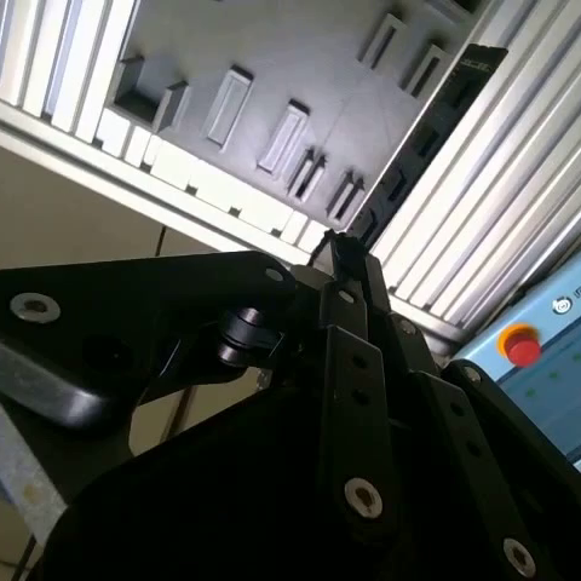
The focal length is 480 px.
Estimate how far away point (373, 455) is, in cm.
7.1
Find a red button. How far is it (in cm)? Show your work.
Position in the image: (523, 350)
Edges: (514, 333), (530, 364)
Span in the image = sqrt((530 - 514)^2 + (364 - 333)^2) = 35 px
Physical span: about 3.0 cm
Depth = focal length * physical span / span in the image = 480 * 3.0 / 35 = 41.1 cm
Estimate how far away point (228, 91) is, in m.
0.34
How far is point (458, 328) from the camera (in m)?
0.47
